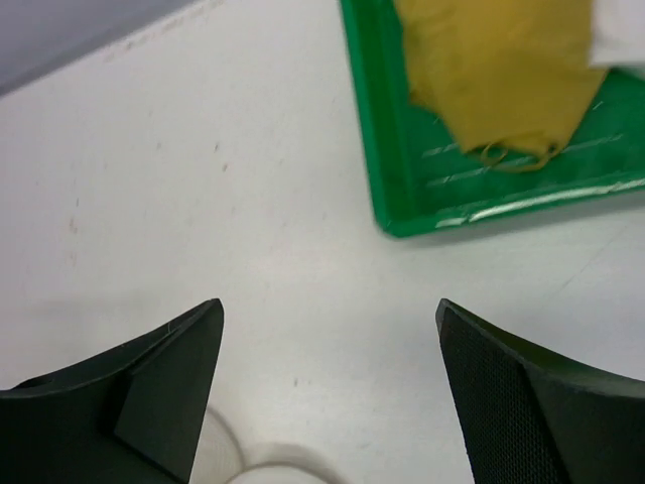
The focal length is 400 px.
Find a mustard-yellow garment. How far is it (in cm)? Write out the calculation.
Location: (498, 66)
Edges: (409, 80), (602, 80)
Apparent span = 602 - 409 = 193 px
Actual span: about 13.4 cm
Depth = focal length * actual span / apparent span = 400 * 13.4 / 193 = 27.8 cm
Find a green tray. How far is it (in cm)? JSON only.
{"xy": [428, 189], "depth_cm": 32.4}
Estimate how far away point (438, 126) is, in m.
0.323
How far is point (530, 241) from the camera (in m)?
0.294
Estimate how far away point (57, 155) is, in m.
0.563
